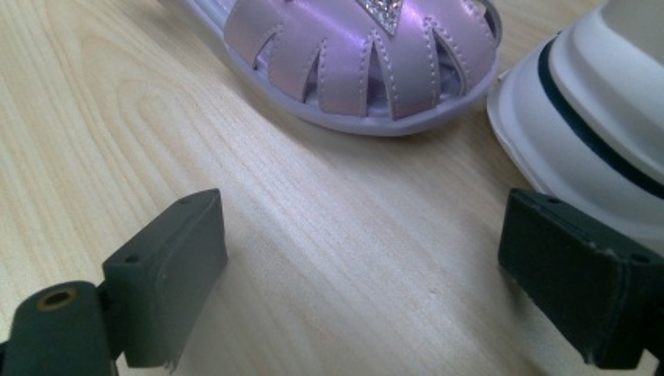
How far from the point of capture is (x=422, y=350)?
0.09 meters

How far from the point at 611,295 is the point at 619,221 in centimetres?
3.8

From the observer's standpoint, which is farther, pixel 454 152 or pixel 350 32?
pixel 454 152

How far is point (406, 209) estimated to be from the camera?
10.9 centimetres

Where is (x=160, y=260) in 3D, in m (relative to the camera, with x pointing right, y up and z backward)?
(-0.031, -0.013, -0.061)

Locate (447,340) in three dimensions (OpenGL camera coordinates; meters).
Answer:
(0.031, -0.041, -0.090)

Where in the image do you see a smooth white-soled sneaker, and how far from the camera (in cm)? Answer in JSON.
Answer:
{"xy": [594, 102], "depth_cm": 8.1}

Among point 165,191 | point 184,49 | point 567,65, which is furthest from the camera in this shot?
point 184,49

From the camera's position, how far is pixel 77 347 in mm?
47

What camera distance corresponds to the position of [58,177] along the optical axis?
11.7 cm

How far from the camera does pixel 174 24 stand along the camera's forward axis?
6.11 inches

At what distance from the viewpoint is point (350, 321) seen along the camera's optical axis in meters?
0.09

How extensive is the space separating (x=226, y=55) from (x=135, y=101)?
0.04 m

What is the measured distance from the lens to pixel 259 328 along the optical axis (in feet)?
0.30

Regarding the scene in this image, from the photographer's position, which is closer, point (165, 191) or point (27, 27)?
point (165, 191)

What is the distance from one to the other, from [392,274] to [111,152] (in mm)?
106

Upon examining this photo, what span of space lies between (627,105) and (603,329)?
1.94 inches

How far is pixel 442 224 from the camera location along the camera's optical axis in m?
0.11
